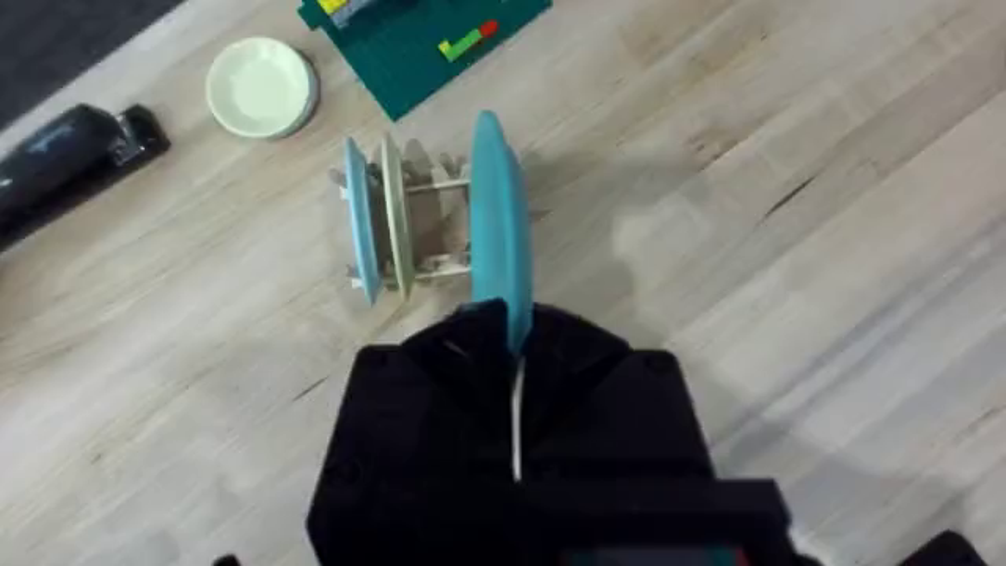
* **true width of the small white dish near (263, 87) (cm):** 9
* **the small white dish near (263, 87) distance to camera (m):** 0.45
